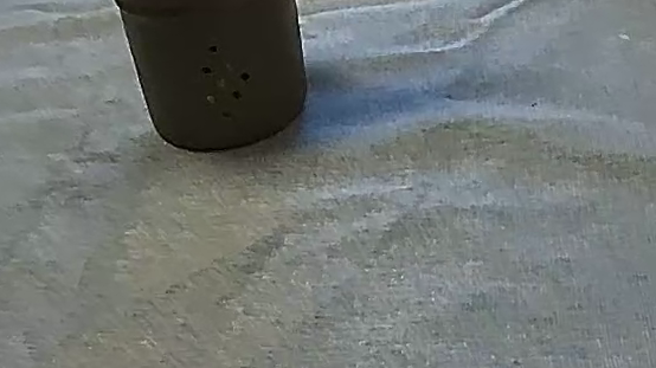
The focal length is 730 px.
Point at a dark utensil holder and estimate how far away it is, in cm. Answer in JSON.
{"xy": [211, 15], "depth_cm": 26.8}
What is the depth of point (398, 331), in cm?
22.6
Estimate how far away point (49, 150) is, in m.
0.327
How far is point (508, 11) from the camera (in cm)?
37.4
